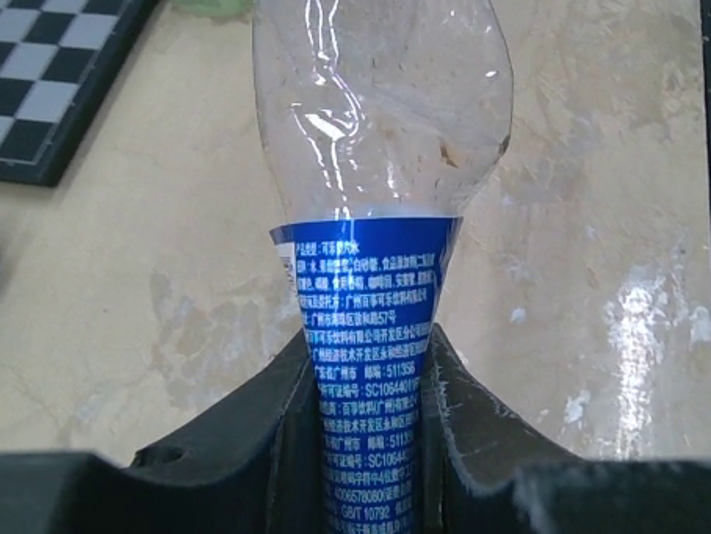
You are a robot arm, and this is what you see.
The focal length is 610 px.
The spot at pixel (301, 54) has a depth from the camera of 0.104 m.
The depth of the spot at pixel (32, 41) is 0.489 m.
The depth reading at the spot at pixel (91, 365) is 0.380 m.
